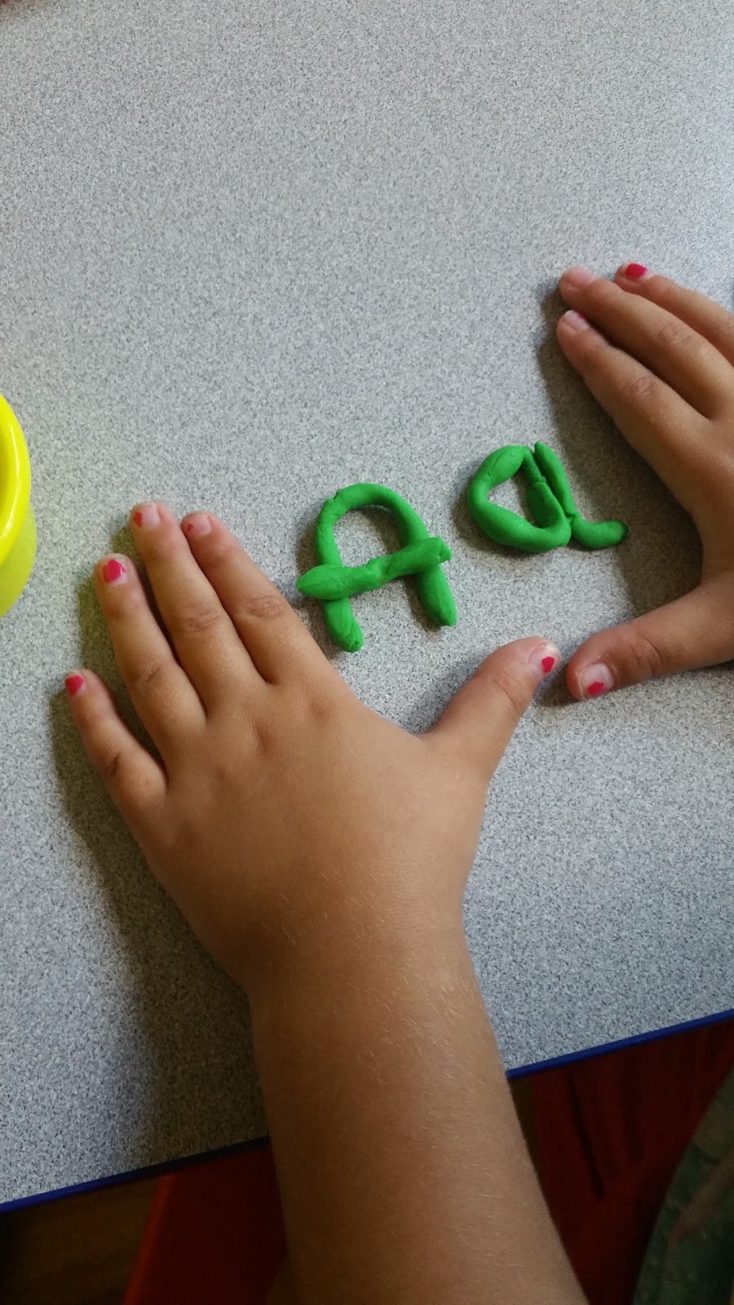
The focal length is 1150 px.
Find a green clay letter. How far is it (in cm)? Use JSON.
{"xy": [377, 569], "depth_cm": 34.1}
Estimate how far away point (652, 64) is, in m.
0.453
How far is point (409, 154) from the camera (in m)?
0.412
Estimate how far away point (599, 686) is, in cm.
34.2
